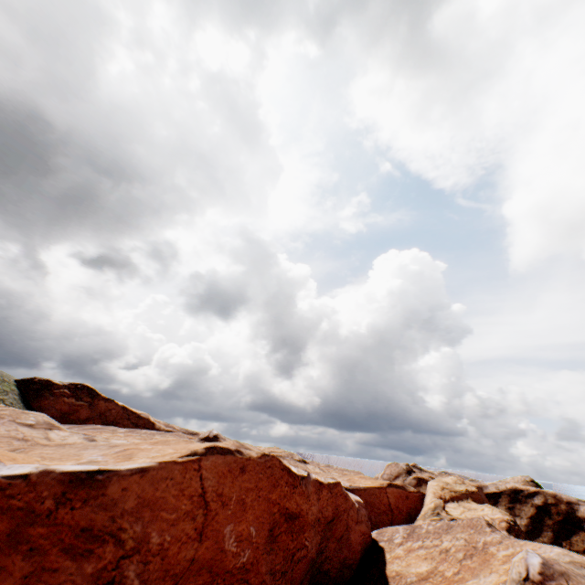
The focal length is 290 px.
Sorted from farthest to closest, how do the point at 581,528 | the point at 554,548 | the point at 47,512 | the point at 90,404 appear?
the point at 90,404, the point at 581,528, the point at 554,548, the point at 47,512

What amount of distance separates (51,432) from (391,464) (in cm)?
5481

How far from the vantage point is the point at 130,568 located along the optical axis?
1018cm

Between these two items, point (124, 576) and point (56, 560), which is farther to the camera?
point (124, 576)

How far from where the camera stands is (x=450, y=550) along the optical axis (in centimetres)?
2003

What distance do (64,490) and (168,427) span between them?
5417 centimetres

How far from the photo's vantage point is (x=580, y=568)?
1499 cm

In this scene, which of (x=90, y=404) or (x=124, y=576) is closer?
(x=124, y=576)

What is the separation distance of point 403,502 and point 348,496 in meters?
17.5

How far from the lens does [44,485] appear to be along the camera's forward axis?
9.33 meters

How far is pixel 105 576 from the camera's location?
32.0ft

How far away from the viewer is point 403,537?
23.4 meters

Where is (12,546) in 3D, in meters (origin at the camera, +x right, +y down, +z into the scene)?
(-8.60, 7.78, 8.98)

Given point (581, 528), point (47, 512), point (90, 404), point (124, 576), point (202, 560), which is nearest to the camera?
point (47, 512)

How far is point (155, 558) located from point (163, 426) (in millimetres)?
52275

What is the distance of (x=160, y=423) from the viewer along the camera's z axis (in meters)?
56.8

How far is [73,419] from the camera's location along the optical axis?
47.0 meters

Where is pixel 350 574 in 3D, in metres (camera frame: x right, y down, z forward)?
(4.25, 20.67, 21.44)

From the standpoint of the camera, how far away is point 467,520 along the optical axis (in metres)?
22.2

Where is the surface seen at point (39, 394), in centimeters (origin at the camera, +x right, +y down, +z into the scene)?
(-4102, 1654, 4747)

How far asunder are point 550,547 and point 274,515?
644 inches

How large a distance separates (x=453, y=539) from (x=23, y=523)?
2539cm

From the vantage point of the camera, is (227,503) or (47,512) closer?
(47,512)
